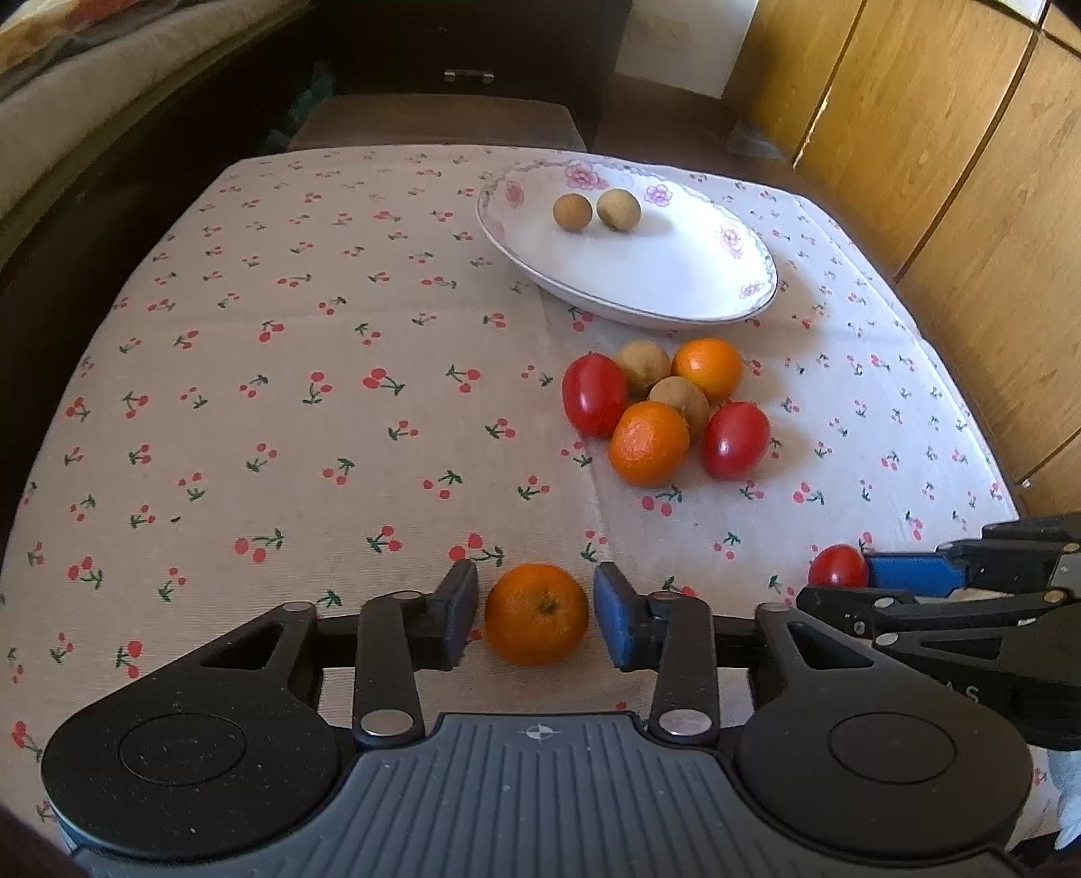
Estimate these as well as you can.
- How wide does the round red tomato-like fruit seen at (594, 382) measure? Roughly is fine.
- 1 in.
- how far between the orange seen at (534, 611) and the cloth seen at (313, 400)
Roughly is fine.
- 5 in.
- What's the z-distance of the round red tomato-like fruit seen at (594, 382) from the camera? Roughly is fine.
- 8 in.
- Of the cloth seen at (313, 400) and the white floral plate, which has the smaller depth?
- The cloth.
